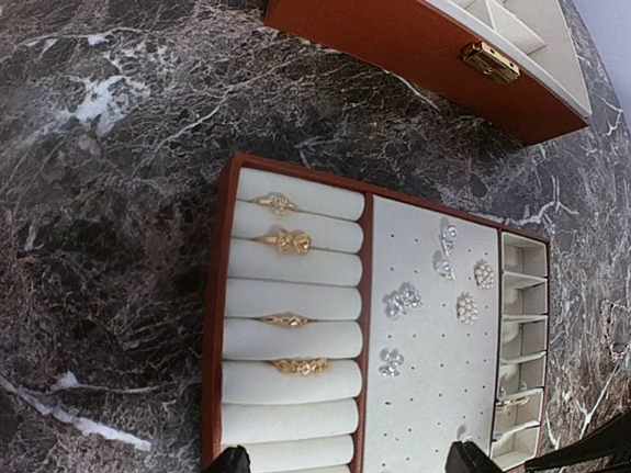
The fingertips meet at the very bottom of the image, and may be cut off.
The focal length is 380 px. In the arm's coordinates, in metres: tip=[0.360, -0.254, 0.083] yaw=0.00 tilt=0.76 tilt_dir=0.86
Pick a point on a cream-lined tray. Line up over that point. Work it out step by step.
Cream-lined tray: at (347, 373)
Where the gripper would land: (286, 424)
Error right in the image ≈ 0.026 m
Error up in the image ≈ 0.018 m
Image right, in the arm's axes = (cos(yaw), sin(yaw)) = (cos(0.00), sin(0.00)) = (1.000, 0.000)
Image up, in the arm's axes = (-sin(yaw), cos(yaw)) = (0.000, 1.000)
Move = error right × image right + error up × image up = 0.026 × (1.000, 0.000) + 0.018 × (0.000, 1.000) = (0.026, 0.018) m
Target = tip + move = (0.360, -0.254) + (0.026, 0.018) = (0.386, -0.236) m
Length of the move = √(0.026² + 0.018²) = 0.032 m
Lined up before the move (within 0.02 m)? 0.032 ≥ 0.02, so no
